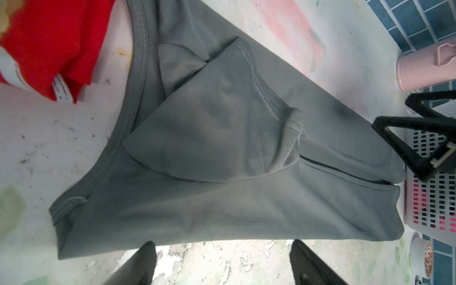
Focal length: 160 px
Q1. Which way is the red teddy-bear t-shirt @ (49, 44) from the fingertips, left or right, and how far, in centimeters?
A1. It's 10.0 cm left.

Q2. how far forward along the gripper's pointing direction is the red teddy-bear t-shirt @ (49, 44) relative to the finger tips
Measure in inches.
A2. 2.0 in forward.

